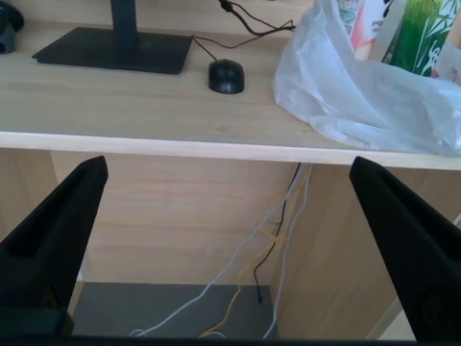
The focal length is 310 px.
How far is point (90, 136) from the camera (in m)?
0.31
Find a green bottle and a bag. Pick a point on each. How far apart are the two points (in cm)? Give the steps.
Green bottle: pixel (429, 17), depth ~ 37.5 cm
Bag: pixel (382, 109), depth ~ 31.0 cm
Offset across the image ~ 15.6 cm
Depth offset = 37.5 - 31.0 = 6.5 cm
Total distance = sqrt(offset across the image**2 + depth offset**2) = sqrt(15.6**2 + 6.5**2) = 16.9 cm
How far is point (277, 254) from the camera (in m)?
1.10
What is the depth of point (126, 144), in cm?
31.2
